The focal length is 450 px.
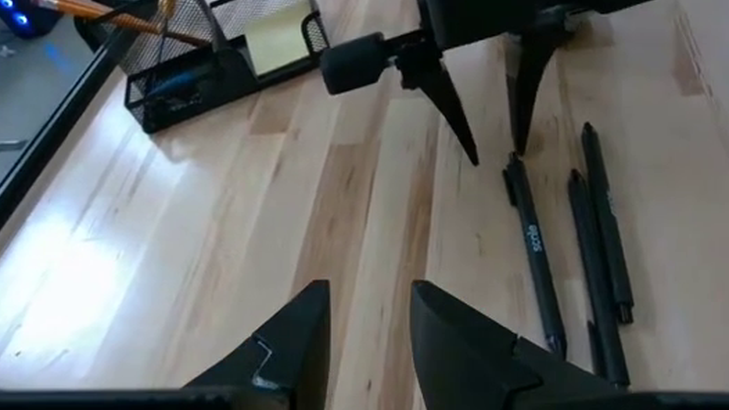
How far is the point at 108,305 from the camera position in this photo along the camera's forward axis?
0.319 m

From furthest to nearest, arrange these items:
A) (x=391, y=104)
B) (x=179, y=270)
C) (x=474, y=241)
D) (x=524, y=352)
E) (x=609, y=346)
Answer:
(x=391, y=104), (x=179, y=270), (x=474, y=241), (x=609, y=346), (x=524, y=352)

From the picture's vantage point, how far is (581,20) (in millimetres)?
389

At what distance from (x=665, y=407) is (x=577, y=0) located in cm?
26.2

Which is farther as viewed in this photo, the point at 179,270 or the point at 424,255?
the point at 179,270

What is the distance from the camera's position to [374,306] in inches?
10.68

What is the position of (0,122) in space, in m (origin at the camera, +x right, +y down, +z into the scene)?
(-2.078, -0.474, 2.434)

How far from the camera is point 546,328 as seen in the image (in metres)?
0.237

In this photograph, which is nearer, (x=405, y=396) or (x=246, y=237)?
(x=405, y=396)

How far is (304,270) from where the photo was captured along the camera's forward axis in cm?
29.9

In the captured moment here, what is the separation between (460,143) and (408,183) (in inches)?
1.81

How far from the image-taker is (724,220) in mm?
257

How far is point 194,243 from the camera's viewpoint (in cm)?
33.8

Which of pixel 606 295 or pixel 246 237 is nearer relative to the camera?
pixel 606 295

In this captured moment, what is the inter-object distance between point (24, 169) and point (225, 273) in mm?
289

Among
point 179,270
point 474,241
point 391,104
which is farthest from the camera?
point 391,104

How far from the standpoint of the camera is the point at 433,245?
0.949 ft

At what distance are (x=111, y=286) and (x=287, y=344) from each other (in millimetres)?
320

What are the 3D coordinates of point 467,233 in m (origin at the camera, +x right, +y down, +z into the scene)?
(0.065, 0.018, 0.289)

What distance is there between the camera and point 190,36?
17.62 inches

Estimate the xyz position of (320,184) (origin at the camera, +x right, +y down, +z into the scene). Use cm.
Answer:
(-3.4, -1.5, 34.6)

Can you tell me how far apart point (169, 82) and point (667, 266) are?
432mm

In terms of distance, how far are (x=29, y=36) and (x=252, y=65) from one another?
140.35 inches
